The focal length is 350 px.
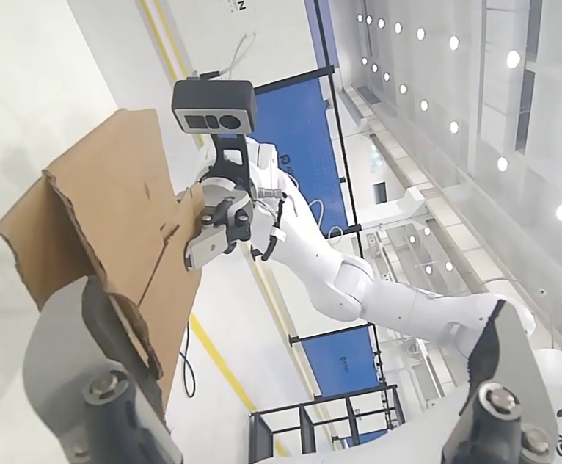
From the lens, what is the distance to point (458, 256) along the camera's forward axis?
575.7cm

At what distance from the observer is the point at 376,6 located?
694.2 cm

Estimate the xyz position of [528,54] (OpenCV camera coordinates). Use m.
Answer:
(3.013, -2.184, 4.248)

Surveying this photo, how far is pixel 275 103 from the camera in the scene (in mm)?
2960

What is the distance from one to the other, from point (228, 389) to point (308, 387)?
2329 millimetres

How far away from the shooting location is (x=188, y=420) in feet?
5.336

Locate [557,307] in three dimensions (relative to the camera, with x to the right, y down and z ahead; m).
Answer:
(3.752, 0.978, 4.302)

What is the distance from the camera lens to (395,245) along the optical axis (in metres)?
6.482

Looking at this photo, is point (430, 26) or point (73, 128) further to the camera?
point (430, 26)

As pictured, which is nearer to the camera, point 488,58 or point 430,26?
point 488,58

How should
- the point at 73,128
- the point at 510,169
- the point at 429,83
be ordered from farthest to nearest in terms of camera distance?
the point at 429,83
the point at 510,169
the point at 73,128

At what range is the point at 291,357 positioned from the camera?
13.476ft

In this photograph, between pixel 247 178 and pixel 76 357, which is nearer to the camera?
pixel 76 357

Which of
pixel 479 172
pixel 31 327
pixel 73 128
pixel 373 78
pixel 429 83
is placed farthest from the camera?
pixel 373 78

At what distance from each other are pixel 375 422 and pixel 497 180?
157.50 inches

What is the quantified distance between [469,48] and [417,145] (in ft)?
6.924

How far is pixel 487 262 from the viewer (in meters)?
5.381

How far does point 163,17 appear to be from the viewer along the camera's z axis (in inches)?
103.70

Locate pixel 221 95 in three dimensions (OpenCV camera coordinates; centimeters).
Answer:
(-4.8, -11.0, 30.9)

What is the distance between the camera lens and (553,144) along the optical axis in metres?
4.024

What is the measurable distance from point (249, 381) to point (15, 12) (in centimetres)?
252.9

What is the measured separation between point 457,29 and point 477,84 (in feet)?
2.998

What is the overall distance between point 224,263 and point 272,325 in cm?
122.4
